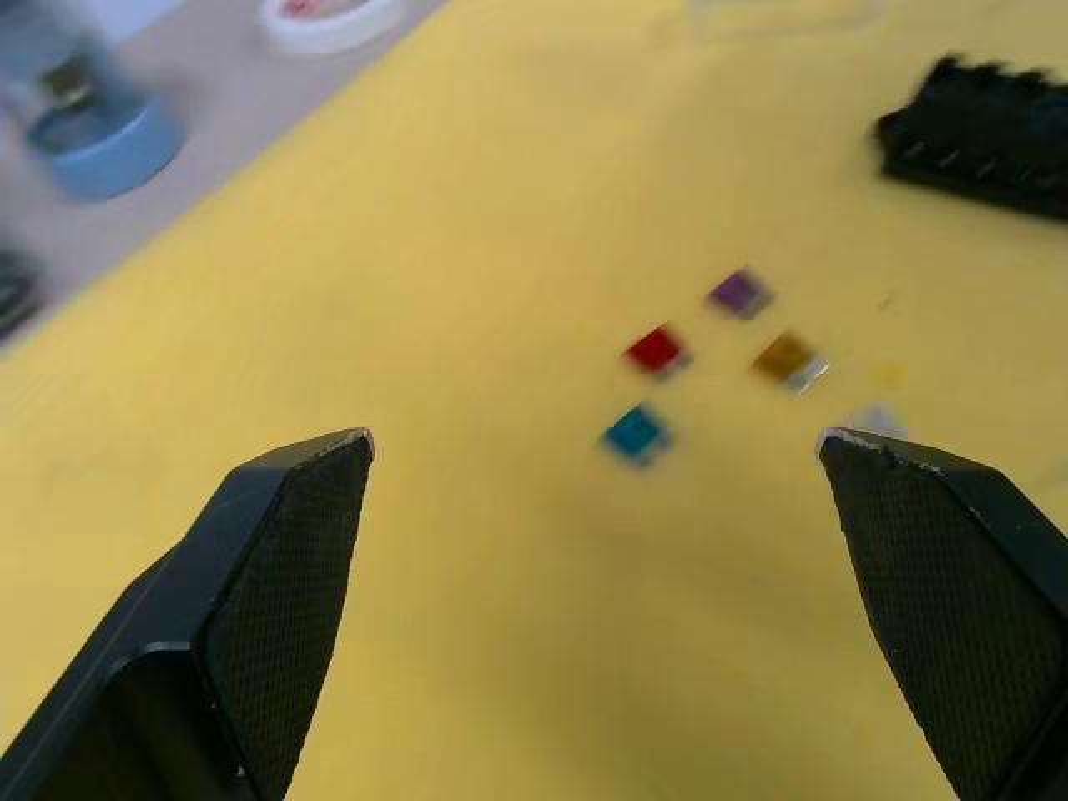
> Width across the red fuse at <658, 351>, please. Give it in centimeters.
Best guess: 1.7 centimeters.
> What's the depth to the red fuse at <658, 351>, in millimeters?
Looks like 236 millimeters.
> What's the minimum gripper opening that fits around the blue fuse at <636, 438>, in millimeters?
Something like 18 millimeters.
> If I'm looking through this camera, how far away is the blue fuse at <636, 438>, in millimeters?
Close to 219 millimeters.
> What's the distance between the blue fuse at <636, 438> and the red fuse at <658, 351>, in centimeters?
Best guess: 3.6 centimeters.
